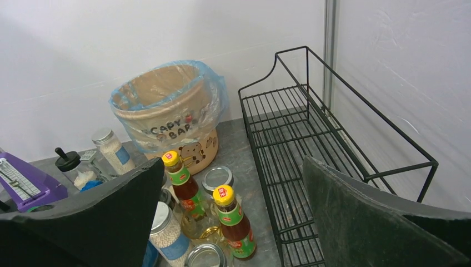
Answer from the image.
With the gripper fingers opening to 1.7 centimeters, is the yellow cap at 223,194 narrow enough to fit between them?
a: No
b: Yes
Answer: a
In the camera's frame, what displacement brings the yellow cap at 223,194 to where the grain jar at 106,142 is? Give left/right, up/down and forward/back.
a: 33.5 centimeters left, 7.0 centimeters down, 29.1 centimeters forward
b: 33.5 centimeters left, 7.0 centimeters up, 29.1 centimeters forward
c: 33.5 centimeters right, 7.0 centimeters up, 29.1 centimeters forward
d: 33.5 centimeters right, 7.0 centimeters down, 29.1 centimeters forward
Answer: b
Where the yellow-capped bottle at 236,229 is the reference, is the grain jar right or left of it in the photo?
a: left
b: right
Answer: a
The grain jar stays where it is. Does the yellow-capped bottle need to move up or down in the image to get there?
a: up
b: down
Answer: a
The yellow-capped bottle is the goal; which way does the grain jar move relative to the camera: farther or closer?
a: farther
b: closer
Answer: b
